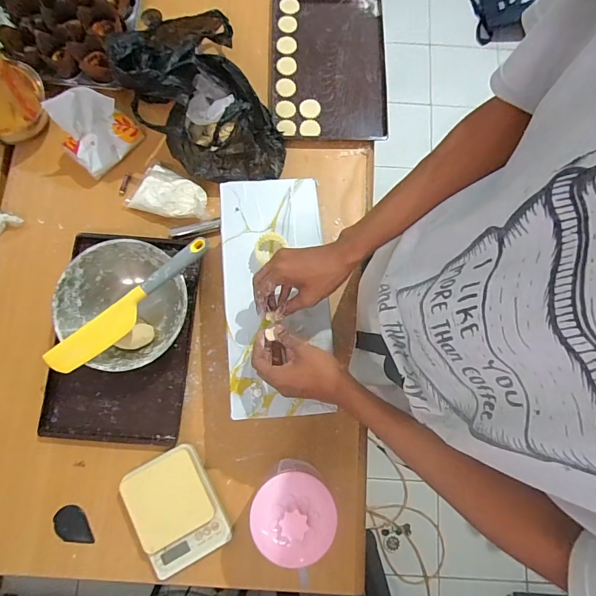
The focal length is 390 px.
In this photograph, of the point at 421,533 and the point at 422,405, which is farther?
the point at 421,533

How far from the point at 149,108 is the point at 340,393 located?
69.3cm

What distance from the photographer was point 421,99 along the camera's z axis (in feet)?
5.528

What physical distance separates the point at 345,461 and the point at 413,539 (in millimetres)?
861

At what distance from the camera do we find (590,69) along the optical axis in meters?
0.243

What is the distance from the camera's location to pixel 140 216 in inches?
30.47

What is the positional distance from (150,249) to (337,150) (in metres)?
0.427

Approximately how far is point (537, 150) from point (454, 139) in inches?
6.14

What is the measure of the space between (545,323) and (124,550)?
74.1 cm

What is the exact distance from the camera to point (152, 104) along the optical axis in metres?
0.790

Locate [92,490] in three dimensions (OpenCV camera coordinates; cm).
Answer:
(-35.9, 33.7, 68.5)

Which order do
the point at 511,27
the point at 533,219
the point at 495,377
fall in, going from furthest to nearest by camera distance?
the point at 511,27 > the point at 495,377 > the point at 533,219

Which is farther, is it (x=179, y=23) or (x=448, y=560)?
(x=448, y=560)

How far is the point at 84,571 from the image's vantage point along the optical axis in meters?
0.651

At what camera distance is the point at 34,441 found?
26.79 inches

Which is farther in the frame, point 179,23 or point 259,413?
point 179,23

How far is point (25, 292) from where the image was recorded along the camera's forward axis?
28.39 inches

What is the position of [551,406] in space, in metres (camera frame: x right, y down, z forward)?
(0.165, 0.071, 0.256)

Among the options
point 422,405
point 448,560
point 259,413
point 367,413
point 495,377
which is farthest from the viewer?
point 448,560

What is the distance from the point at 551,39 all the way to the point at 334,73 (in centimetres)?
61.0

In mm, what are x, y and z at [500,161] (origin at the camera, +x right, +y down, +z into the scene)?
(212, -143, 411)

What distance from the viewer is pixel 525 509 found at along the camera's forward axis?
334mm

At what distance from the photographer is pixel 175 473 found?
0.657 metres
